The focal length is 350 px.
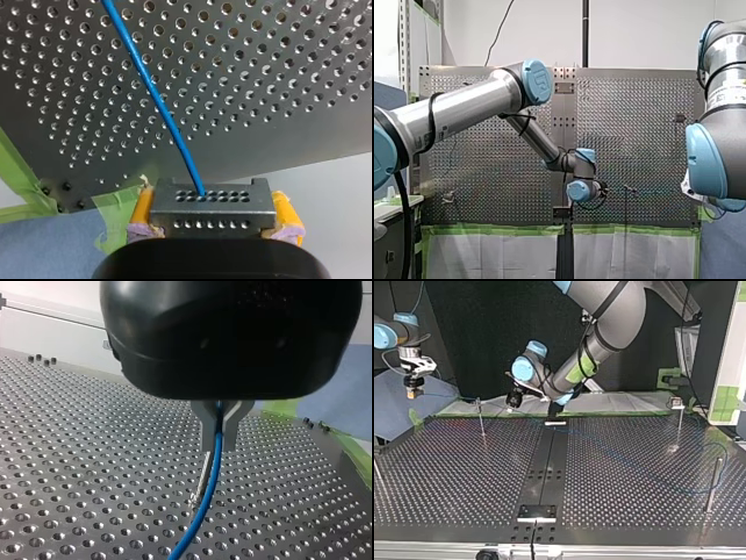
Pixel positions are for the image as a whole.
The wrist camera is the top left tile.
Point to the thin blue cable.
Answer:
(156, 96)

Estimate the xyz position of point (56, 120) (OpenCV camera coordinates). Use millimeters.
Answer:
(-131, -19, 367)

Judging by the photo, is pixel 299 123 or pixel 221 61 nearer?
pixel 221 61

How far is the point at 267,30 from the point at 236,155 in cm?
13.2

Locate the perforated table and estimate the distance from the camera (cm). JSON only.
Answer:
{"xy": [309, 70], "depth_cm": 30.7}

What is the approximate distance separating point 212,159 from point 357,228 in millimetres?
211

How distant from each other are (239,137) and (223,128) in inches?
0.79

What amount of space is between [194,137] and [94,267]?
34.2 cm

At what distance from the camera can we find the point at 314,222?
0.42 metres

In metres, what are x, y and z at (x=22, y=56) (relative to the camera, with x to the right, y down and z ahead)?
(-0.148, -0.075, 0.331)

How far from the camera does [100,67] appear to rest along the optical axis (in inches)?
12.95

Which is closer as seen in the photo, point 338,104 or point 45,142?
point 338,104

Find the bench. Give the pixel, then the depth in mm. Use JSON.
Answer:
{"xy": [309, 87], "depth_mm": 317}

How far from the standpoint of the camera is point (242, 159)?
1.215ft

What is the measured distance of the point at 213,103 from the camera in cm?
33.6

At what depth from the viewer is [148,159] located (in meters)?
0.38

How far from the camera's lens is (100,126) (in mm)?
365

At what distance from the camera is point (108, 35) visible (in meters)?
0.31

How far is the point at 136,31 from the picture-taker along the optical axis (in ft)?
1.00

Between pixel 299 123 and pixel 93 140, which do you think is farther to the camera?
pixel 93 140
